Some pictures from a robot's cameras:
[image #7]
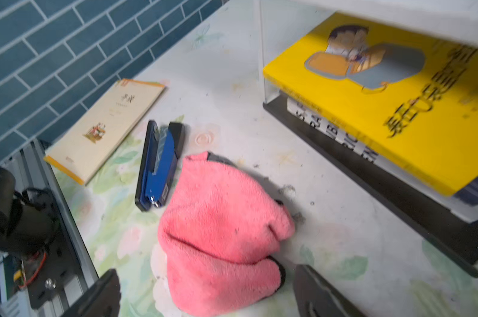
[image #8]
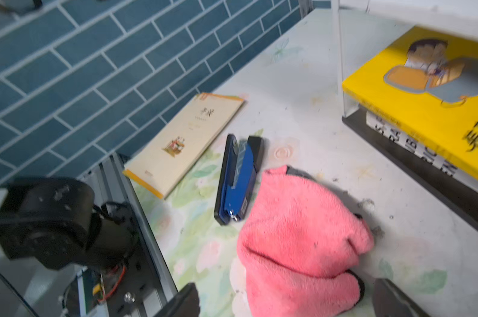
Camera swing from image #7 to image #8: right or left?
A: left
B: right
A
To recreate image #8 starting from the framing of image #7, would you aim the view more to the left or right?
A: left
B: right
A
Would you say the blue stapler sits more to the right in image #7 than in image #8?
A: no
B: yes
A
